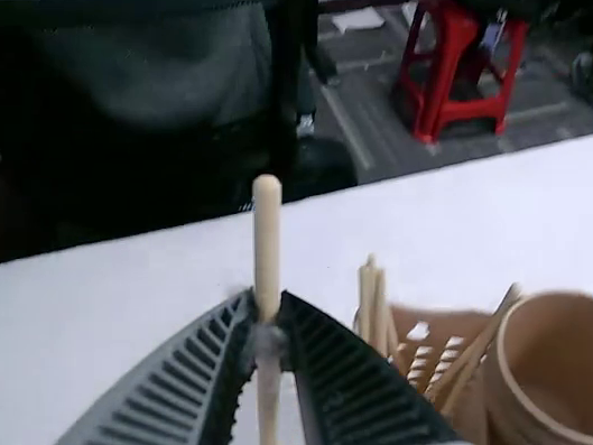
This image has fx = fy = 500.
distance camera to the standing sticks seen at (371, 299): 11 in
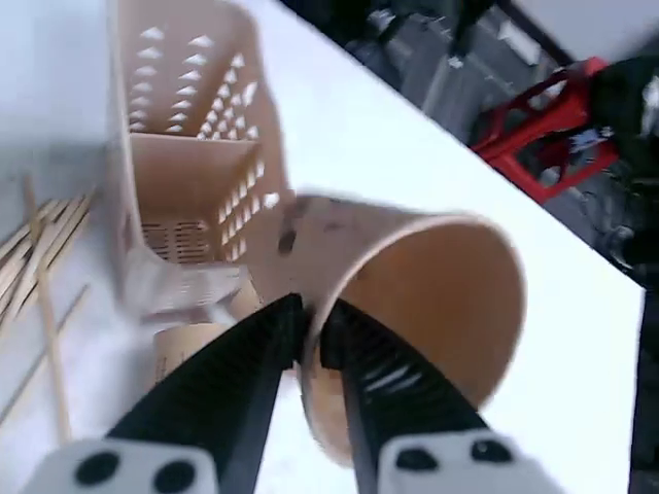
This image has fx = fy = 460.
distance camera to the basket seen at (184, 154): 10 in
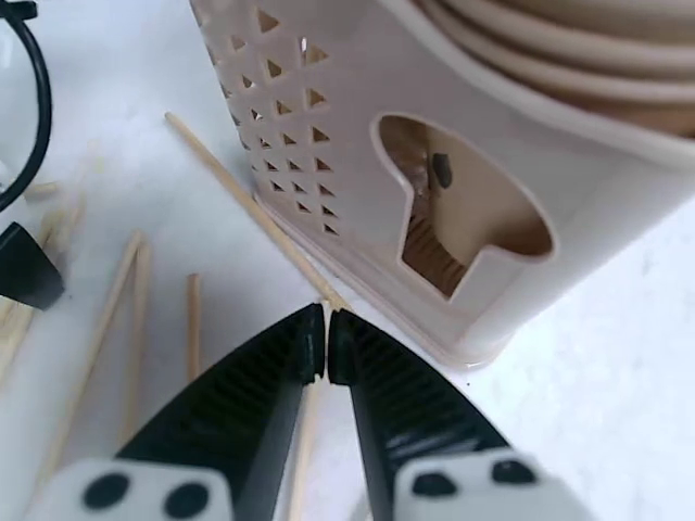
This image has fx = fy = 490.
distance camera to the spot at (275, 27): 5 in
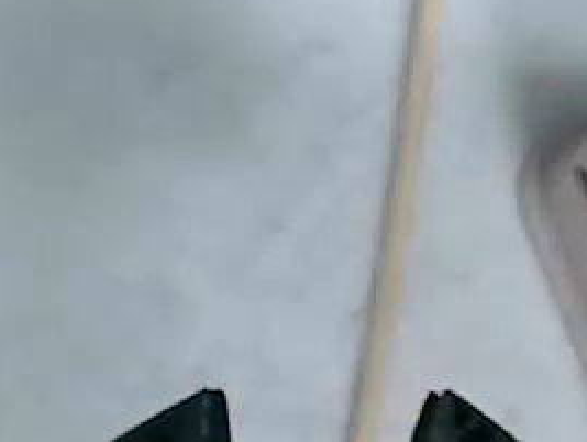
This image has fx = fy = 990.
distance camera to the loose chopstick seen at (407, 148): 9 in
